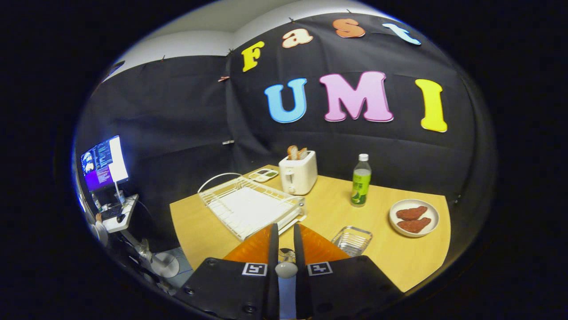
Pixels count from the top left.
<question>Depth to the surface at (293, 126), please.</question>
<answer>81.7cm.</answer>
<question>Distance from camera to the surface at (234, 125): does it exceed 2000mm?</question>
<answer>No.</answer>
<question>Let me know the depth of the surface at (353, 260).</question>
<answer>6.3cm.</answer>
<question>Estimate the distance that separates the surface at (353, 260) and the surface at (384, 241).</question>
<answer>35.0cm.</answer>
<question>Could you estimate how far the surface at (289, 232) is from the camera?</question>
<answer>39.3cm.</answer>
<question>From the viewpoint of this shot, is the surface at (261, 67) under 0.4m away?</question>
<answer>No.</answer>
